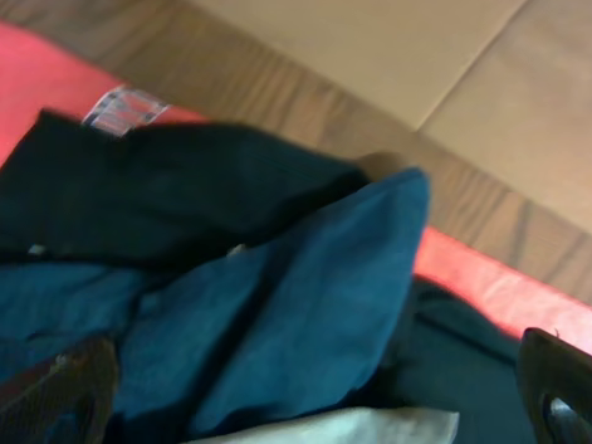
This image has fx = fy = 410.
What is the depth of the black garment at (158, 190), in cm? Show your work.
Actual size ≈ 11.9 cm
Opposite edges: (155, 266), (162, 126)
Size in the image = √((162 - 155)² + (266 - 126)²) = 140 px
Distance = focal length × actual size / size in the image = 410 × 11.9 / 140 = 34.9 cm
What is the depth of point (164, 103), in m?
0.358
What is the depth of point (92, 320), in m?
0.295
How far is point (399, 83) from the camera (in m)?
0.338
